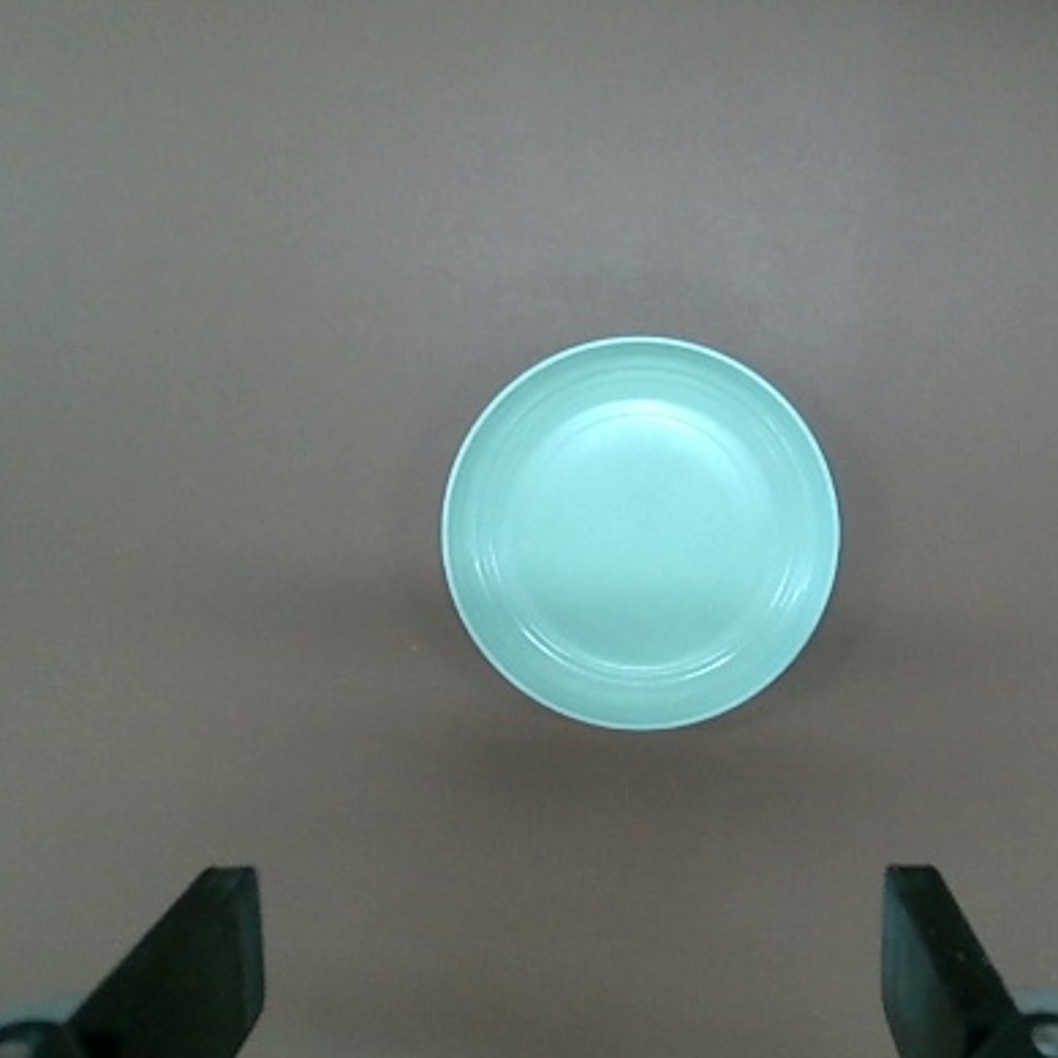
Compared to 4 inches, is the green plate located at (643, 512) wider? Reply YES or NO.
Answer: YES
I'd like the distance from the camera to the green plate located at (643, 512). Measure in inches. Tell me briefly.
Answer: The camera is 21 inches from the green plate located at (643, 512).
